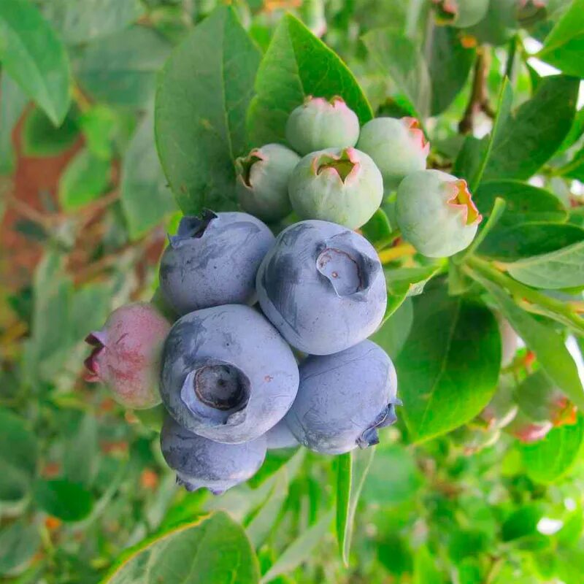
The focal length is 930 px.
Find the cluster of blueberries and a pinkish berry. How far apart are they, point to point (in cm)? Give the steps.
Cluster of blueberries: at (296, 293), depth ~ 10.7 cm
Pinkish berry: at (129, 354), depth ~ 11.7 cm
Difference across the image ~ 2.2 cm
Depth difference = 11.7 - 10.7 = 1.0 cm
Distance = sqrt(difference across the image**2 + depth difference**2) = sqrt(2.2**2 + 1.0**2) = 2.4 cm
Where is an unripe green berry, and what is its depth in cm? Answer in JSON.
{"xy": [336, 187], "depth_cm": 11.6}
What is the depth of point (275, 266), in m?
0.109
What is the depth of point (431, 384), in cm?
15.6
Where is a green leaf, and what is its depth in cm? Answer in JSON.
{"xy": [205, 112], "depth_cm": 14.2}
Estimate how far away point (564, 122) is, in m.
0.150
